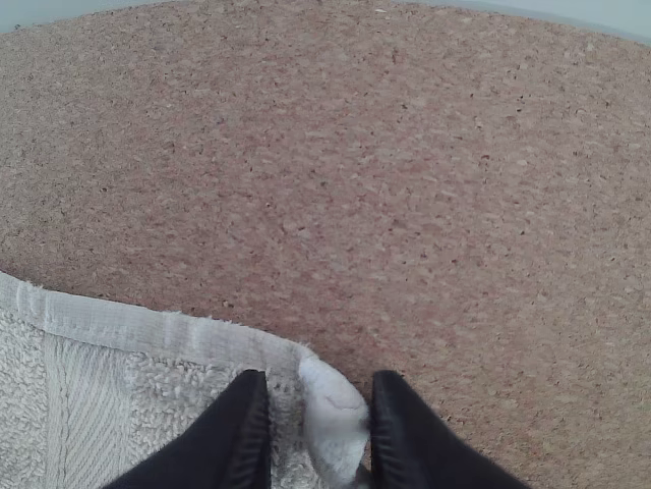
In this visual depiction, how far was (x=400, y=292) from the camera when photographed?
0.347ft

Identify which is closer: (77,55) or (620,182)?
(620,182)

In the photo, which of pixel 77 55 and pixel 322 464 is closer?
pixel 322 464

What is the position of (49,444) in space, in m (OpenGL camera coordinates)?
(-0.071, -0.047, -0.116)

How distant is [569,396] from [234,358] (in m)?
0.07

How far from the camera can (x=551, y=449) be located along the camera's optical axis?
98 millimetres

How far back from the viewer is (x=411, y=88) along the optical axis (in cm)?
10.8

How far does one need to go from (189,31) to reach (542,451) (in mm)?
120

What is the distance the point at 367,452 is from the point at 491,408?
2.6cm

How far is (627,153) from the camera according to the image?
0.324 ft

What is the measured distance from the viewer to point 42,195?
123 mm

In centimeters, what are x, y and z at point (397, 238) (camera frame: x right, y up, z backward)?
(1.2, 0.4, -10.6)

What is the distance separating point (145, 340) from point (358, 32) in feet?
0.26

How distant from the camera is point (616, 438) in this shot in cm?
9.6

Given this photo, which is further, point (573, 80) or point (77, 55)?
point (77, 55)

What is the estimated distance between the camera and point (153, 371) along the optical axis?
0.365 feet

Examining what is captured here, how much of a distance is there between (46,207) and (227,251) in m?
0.05

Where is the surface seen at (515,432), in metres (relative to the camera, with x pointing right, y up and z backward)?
(0.036, -0.034, -0.100)

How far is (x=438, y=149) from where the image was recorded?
0.347ft

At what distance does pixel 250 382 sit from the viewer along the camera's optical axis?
0.09 meters
